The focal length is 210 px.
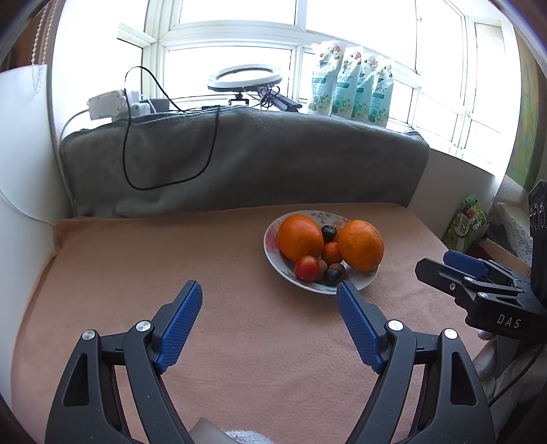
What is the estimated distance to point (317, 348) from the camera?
199mm

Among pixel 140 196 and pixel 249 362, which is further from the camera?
pixel 140 196

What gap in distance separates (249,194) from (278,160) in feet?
0.260

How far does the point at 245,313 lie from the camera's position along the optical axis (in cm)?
23.6

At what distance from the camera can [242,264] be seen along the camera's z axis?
30.0 cm

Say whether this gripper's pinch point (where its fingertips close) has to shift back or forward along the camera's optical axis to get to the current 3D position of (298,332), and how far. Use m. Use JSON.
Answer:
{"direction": "forward", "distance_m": 0.087}

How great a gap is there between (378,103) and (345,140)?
0.970 ft

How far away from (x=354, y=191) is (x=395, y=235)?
130 millimetres

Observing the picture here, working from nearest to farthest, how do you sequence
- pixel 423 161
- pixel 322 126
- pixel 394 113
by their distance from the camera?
1. pixel 322 126
2. pixel 423 161
3. pixel 394 113

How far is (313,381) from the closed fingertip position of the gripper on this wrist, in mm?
134

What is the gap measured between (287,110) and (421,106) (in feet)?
4.580

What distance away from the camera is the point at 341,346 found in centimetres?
20.0

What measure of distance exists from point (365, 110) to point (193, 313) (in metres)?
0.621

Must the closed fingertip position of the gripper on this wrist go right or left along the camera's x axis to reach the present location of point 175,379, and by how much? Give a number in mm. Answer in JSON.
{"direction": "left", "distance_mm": 96}

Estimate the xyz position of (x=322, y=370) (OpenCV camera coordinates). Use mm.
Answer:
(55, 150, 177)

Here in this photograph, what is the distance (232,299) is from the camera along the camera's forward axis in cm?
25.1

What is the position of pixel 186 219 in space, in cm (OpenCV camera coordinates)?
(-15.5, -1.4, 36.9)

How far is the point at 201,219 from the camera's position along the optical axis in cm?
37.2

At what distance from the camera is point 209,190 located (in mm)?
336

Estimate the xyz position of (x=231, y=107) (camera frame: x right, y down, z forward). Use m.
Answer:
(-0.063, -0.200, 0.307)

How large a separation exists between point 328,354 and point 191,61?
4.008 feet

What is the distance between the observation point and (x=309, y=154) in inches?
13.78

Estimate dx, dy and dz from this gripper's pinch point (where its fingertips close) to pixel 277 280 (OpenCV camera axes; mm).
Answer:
(10, 39, 150)

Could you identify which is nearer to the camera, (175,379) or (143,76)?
(175,379)

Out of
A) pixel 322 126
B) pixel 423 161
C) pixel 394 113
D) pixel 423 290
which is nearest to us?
pixel 423 290

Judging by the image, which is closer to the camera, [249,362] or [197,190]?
[249,362]

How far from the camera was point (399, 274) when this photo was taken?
29.3 centimetres
